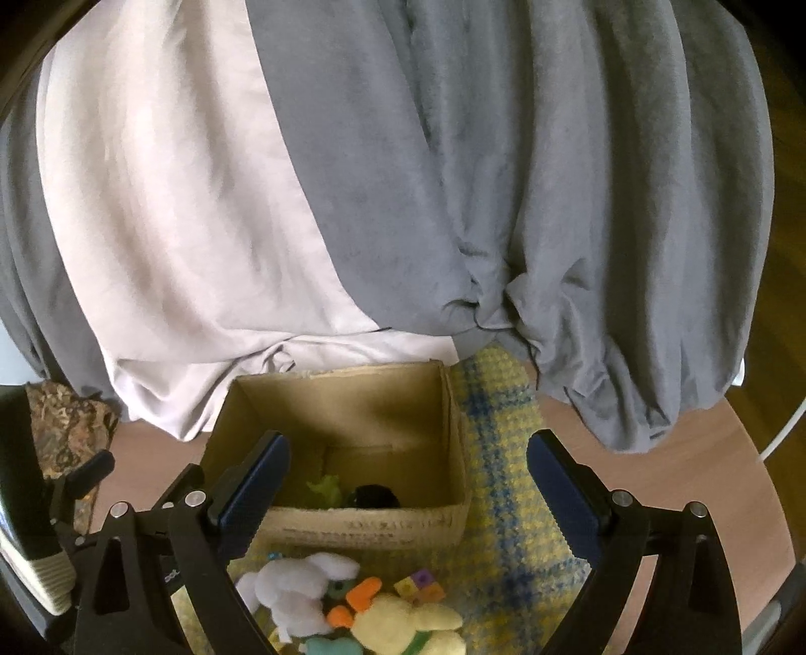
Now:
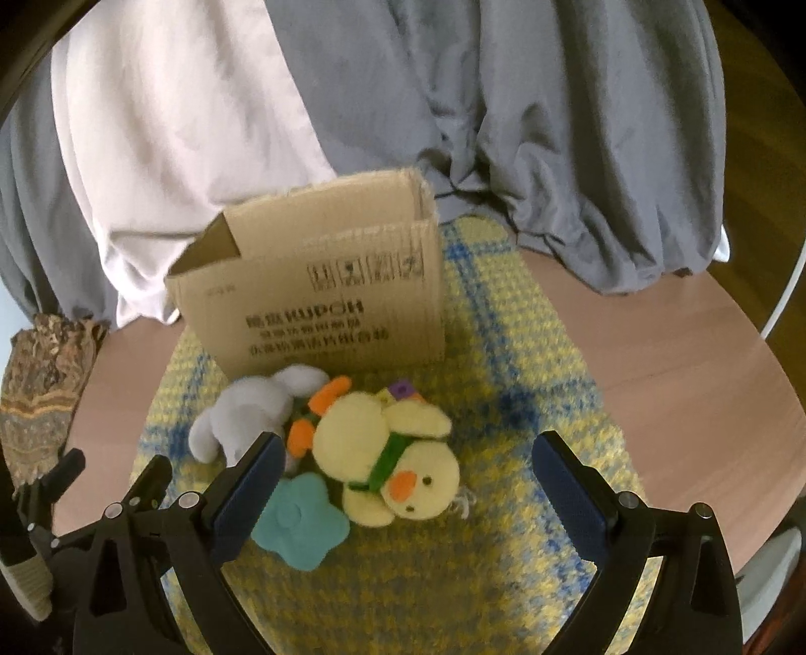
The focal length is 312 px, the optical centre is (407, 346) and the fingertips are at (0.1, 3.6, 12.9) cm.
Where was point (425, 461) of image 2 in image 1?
[441, 649]
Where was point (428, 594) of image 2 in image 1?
out of view
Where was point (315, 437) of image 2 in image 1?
[353, 624]
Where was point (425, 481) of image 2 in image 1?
out of view
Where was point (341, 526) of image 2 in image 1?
out of view
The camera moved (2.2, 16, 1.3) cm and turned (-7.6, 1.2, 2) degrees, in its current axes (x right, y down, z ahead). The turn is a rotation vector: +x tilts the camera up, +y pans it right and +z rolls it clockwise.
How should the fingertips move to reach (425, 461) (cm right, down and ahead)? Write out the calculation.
Match in image 1: (441, 649)
Lens distortion: too large to triangulate
Depth by eye ≈ 18.9 cm
Right of the camera ≈ 1.1 cm
Down from the camera ≈ 7.3 cm
Offset = (right, down, depth) − fingertips = (1.1, 7.3, 18.9) − (0.1, 3.6, 12.9) = (1.0, 3.7, 6.0) cm
If I closed now, would that point be between the fingertips? no
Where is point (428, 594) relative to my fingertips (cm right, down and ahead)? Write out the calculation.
Match in image 1: out of view, so can't triangulate
Depth by eye ≈ 16.5 cm
Right of the camera ≈ 1.4 cm
Down from the camera ≈ 17.1 cm
Offset = (right, down, depth) − fingertips = (1.4, 17.1, 16.5) − (0.1, 3.6, 12.9) = (1.3, 13.5, 3.6) cm
If I closed now, would that point be between the fingertips? no
